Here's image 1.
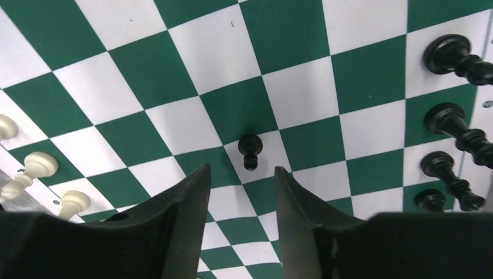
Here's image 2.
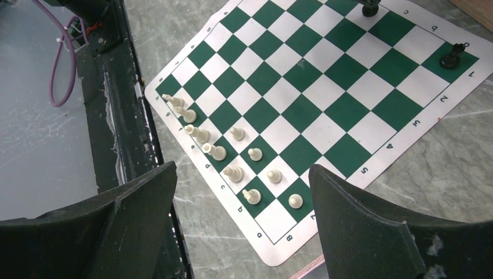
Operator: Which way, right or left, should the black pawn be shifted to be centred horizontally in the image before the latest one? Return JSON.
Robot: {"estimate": "left"}
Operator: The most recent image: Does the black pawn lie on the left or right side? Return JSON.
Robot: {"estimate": "right"}
